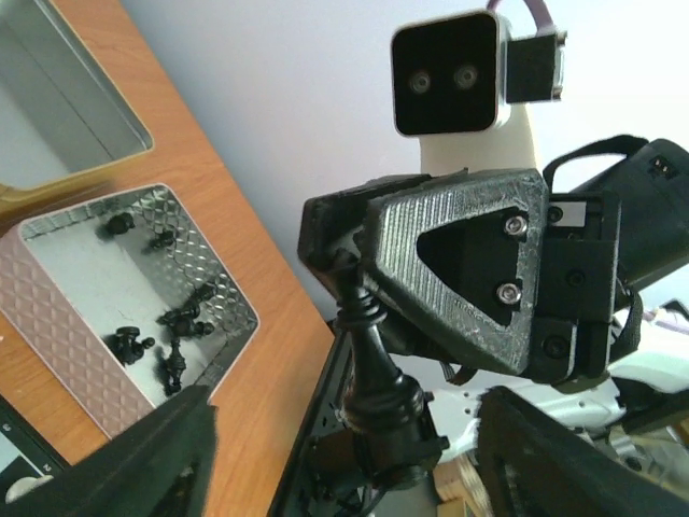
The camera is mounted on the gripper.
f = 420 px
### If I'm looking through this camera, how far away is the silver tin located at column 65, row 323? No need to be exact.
0.26 metres

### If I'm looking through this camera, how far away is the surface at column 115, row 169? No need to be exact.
0.37 metres

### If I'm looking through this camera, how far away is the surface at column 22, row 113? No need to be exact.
0.35 metres

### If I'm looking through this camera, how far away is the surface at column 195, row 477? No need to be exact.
0.09 metres

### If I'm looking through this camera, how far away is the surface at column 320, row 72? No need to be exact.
0.65 metres

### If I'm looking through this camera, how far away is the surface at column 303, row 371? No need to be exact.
0.56 metres

